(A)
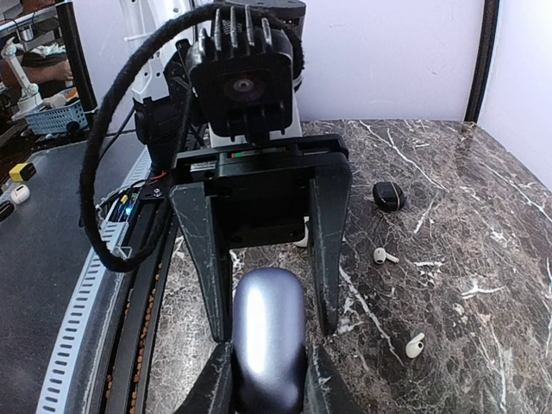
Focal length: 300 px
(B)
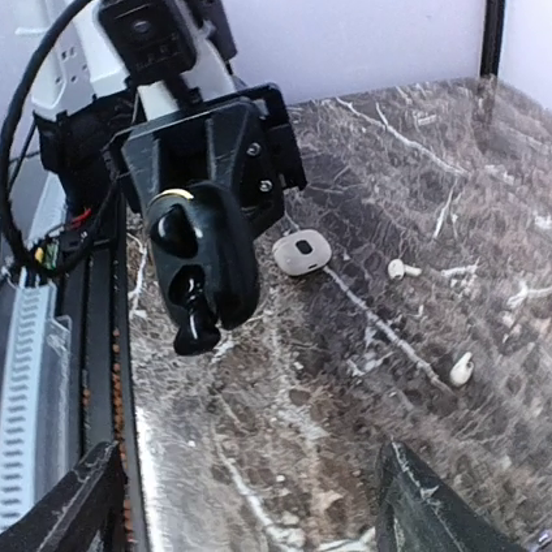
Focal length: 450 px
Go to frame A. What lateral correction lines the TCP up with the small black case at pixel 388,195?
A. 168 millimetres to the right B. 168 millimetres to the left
A

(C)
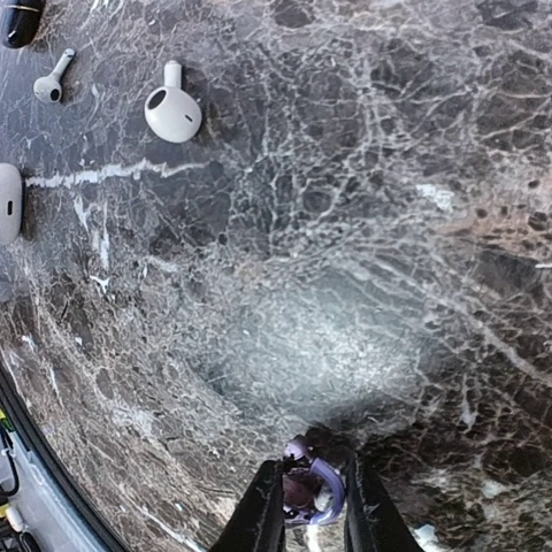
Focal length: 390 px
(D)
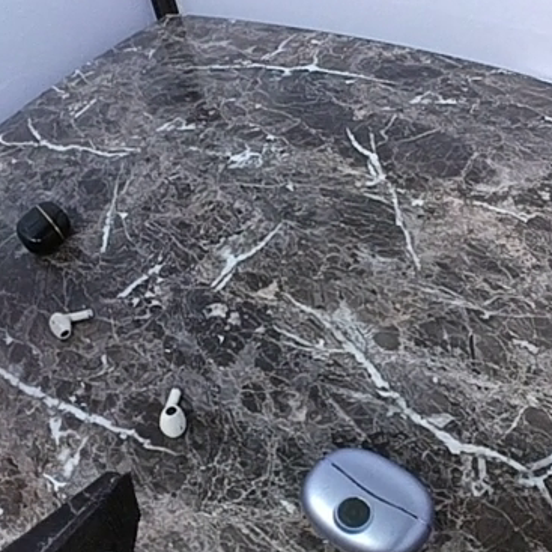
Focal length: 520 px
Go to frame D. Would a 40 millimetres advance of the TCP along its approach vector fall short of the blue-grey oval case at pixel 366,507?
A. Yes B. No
A

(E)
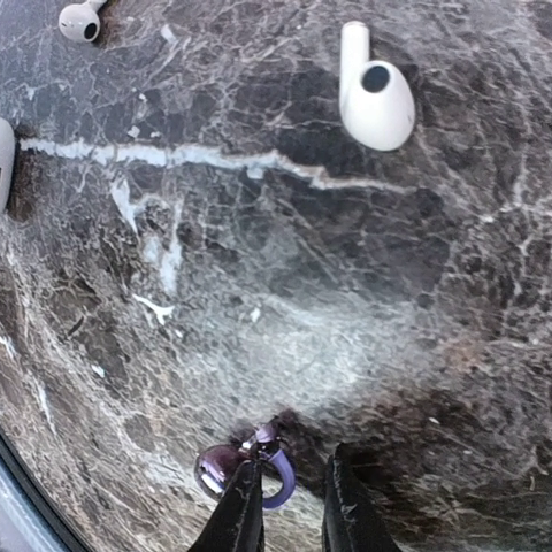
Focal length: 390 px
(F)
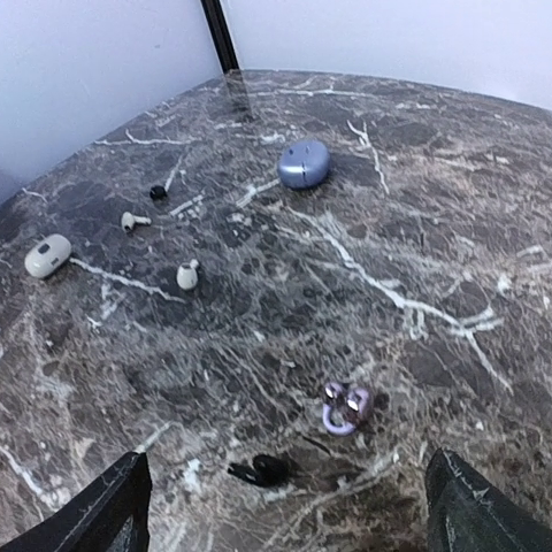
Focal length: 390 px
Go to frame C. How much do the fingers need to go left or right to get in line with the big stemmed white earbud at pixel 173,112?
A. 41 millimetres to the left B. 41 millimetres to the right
A

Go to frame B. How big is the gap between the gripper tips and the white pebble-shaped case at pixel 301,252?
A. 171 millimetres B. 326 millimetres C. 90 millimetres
B

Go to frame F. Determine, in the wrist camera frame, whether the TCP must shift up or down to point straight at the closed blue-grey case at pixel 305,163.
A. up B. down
A

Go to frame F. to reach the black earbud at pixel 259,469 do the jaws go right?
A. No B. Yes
A

